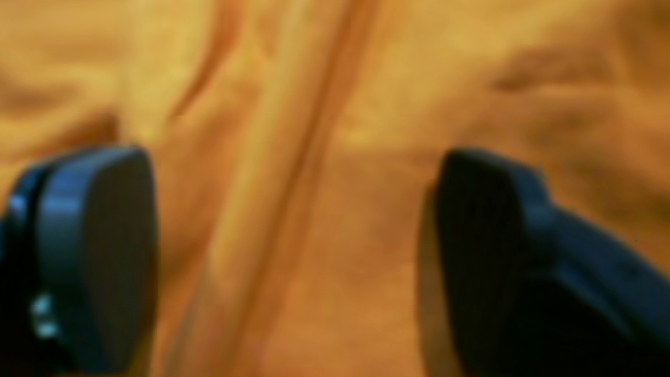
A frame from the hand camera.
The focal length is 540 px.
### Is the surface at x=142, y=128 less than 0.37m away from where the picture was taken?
Yes

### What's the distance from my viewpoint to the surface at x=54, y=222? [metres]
0.074

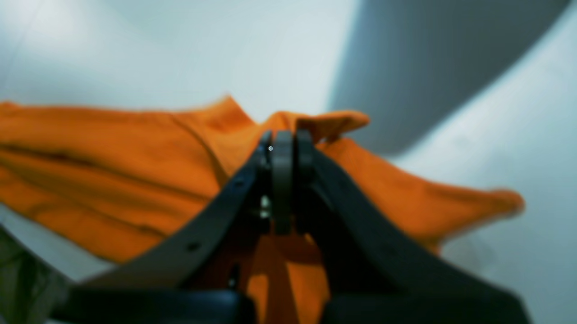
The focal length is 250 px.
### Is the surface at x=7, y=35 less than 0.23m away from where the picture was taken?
No

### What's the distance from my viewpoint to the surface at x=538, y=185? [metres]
0.155

